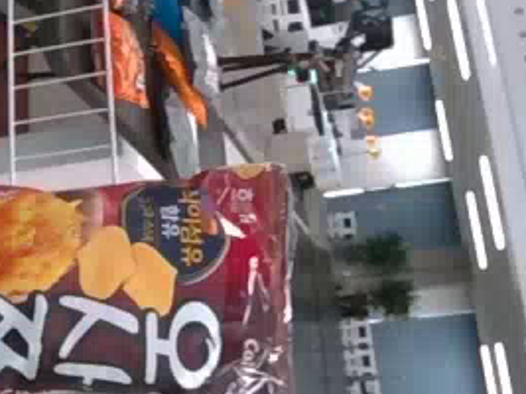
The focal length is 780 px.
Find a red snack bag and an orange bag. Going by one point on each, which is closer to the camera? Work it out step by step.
Red snack bag: at (129, 288), depth ≈ 45.1 cm
Orange bag: at (168, 56), depth ≈ 167.7 cm
Depths: 45.1 < 167.7
Answer: red snack bag
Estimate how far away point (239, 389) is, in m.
0.467
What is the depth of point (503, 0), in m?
0.486
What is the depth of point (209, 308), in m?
0.468
